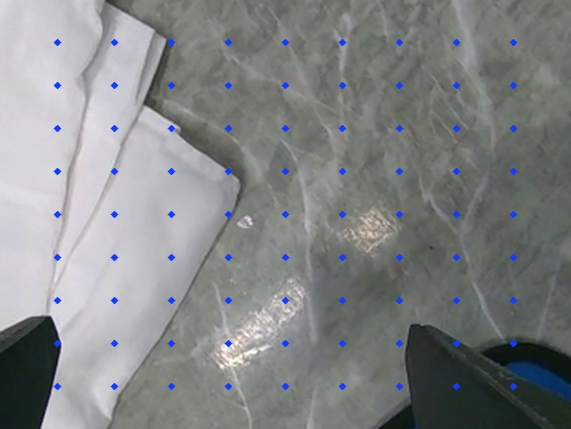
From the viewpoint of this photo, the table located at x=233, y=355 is 31 cm away.
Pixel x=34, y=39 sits 30 cm from the camera.
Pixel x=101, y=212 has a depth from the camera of 31 cm.
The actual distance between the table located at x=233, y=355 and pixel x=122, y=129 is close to 12 cm.
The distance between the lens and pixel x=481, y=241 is 28 cm.
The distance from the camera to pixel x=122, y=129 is 31 cm.
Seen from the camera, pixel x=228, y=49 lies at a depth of 31 cm.
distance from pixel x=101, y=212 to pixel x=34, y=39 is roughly 9 cm
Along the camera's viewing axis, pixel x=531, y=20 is 28 cm out.
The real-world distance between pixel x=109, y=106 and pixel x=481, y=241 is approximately 19 cm.
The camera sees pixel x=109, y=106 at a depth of 31 cm.
